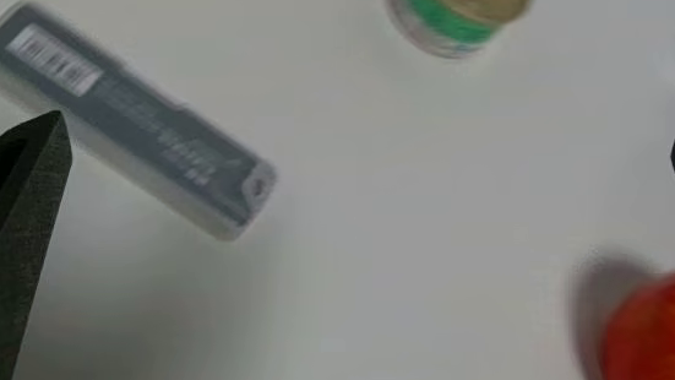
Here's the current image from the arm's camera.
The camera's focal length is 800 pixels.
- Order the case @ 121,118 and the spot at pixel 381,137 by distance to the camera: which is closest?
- It looks like the case @ 121,118 is nearer.
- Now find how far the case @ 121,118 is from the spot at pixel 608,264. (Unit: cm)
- Estimated: 24.2cm.
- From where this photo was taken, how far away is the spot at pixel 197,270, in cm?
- Looks like 30.9cm.
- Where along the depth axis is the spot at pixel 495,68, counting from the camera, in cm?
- Maybe 41.8cm.
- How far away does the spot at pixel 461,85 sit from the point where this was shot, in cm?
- 40.3cm or so.
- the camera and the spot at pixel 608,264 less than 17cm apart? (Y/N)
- N
